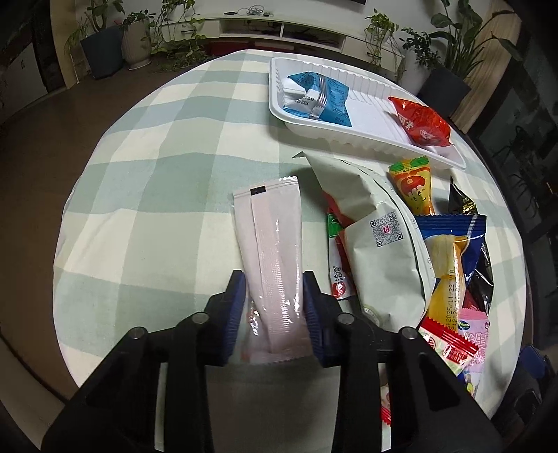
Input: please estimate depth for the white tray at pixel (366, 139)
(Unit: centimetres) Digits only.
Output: 19.3
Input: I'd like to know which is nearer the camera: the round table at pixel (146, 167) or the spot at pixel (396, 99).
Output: round table at pixel (146, 167)
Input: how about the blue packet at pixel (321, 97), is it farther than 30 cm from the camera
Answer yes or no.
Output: no
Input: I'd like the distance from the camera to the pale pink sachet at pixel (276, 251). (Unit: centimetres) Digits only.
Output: 13.7
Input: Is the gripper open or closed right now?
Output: Open, at least partly
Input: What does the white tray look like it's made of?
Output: Plastic, by the look of it
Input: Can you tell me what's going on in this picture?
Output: A black gripper reaches over a table with a pale checked cloth, where a pinkish-white packet lies between its fingers, beside a pile of colourful wrappers and a white tray holding a blue and a red packet, with potted plants in the background.
